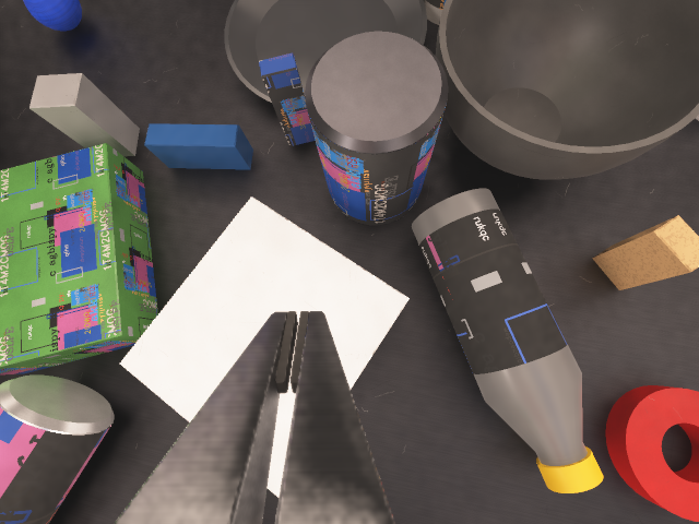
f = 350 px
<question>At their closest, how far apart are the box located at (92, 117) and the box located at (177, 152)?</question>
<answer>33 mm.</answer>
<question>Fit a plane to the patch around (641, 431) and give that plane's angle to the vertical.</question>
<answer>90 degrees.</answer>
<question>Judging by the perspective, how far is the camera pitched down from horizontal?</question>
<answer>75 degrees.</answer>
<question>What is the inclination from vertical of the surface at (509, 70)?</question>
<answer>54 degrees.</answer>
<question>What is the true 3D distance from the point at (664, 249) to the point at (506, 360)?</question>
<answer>112 mm.</answer>
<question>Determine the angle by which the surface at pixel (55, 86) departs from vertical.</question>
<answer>90 degrees.</answer>
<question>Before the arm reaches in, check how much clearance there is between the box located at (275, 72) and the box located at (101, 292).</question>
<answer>126 mm.</answer>
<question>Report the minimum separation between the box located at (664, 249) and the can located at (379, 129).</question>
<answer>133 mm.</answer>
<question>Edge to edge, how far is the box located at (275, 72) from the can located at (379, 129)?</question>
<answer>27 mm.</answer>
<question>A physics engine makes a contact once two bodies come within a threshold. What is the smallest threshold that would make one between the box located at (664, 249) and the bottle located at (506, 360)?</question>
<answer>62 mm.</answer>
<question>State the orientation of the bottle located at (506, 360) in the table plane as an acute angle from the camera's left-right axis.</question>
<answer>71 degrees.</answer>
